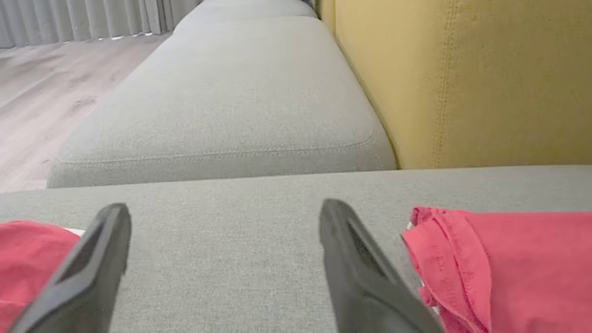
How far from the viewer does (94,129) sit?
77.2 cm

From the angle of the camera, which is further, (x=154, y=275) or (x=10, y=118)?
(x=10, y=118)

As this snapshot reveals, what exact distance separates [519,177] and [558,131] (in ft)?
0.49

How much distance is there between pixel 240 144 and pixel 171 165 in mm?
110

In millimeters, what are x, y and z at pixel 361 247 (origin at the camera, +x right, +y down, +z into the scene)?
(13, 16, 96)

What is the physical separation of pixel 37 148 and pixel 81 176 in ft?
3.73

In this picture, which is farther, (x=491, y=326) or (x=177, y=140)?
(x=177, y=140)

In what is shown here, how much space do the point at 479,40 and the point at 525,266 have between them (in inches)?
14.03

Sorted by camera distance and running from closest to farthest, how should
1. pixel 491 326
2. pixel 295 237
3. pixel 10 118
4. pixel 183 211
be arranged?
pixel 491 326 < pixel 295 237 < pixel 183 211 < pixel 10 118

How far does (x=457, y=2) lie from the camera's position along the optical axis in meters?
0.58

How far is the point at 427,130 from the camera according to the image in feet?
2.21

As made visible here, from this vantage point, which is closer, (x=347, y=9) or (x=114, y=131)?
(x=114, y=131)

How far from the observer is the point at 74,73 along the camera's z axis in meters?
2.65

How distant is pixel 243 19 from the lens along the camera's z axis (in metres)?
1.64

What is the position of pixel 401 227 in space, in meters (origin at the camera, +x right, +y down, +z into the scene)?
(0.088, 0.052, 0.418)

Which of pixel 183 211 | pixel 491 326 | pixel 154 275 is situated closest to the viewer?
pixel 491 326

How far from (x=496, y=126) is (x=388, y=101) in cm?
20.6

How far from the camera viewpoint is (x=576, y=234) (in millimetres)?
337

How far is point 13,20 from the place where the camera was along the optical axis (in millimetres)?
3629

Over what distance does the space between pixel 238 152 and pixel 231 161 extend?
0.058 ft

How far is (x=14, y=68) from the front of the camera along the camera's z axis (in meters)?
2.95

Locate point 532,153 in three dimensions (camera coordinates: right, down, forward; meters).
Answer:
(0.293, -0.016, 0.642)

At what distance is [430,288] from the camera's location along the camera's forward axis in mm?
296
